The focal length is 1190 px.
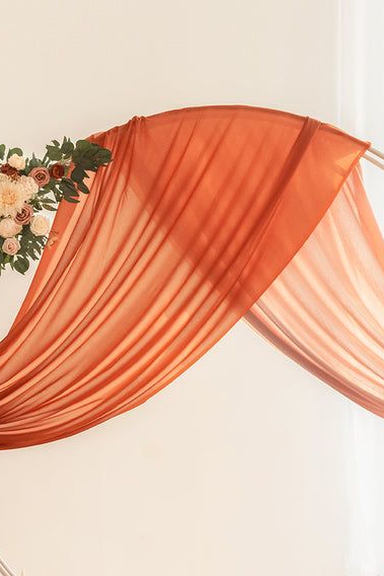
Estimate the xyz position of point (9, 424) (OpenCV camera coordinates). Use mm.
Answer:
(-645, 482, 4207)

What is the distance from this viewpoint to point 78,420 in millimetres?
4189

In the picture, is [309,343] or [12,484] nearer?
[309,343]

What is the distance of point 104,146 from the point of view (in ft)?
14.1

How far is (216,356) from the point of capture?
21.6 ft

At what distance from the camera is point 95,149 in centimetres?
420

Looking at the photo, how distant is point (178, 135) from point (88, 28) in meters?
2.24

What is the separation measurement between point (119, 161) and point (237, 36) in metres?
2.79

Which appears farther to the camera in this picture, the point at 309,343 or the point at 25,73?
the point at 25,73

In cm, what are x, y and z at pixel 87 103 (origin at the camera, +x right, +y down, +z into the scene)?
(-53, -94, 623)

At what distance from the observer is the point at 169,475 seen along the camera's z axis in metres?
6.31

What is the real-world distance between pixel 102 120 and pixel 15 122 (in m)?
0.50

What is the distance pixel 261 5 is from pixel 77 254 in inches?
126

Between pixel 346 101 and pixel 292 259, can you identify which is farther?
pixel 346 101

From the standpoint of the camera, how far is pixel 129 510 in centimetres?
614

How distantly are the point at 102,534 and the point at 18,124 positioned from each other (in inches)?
82.9

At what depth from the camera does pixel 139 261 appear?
413 cm

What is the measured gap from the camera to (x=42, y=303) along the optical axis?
4112 millimetres

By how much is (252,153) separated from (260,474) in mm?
2890

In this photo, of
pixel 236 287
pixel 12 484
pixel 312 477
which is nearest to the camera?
pixel 236 287

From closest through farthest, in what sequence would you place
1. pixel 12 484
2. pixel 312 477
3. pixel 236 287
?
pixel 236 287, pixel 12 484, pixel 312 477

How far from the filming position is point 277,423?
266 inches

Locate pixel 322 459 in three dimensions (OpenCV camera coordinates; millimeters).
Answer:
(766, 1005, 6910)
